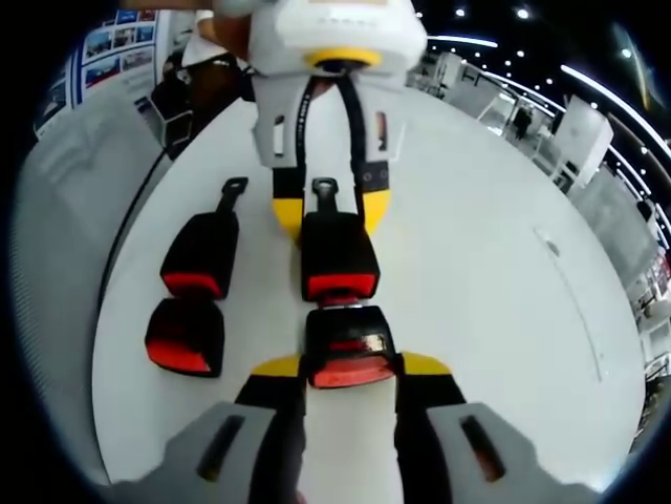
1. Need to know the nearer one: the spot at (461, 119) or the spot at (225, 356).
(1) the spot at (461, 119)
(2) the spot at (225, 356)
2
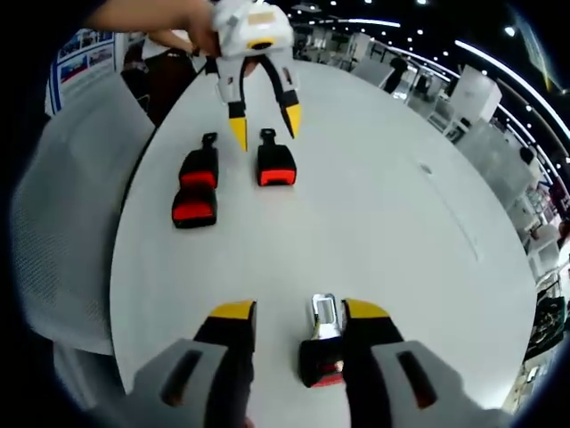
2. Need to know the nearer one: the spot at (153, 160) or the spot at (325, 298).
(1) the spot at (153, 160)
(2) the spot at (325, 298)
2
